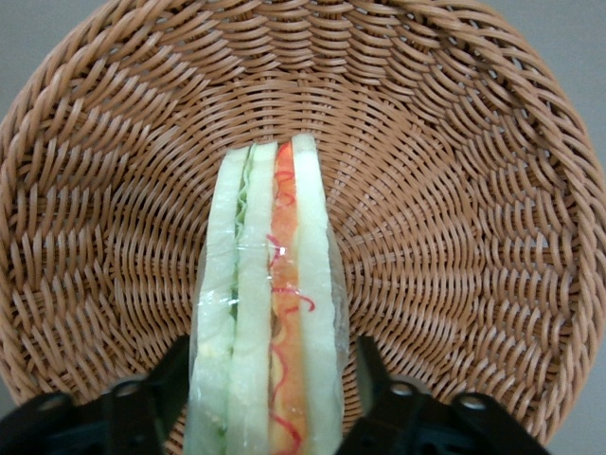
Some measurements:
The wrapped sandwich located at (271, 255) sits 5.1 centimeters from the gripper's fingertips.
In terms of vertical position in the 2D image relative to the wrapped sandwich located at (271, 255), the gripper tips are further down.
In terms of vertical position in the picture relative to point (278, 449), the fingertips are further up.
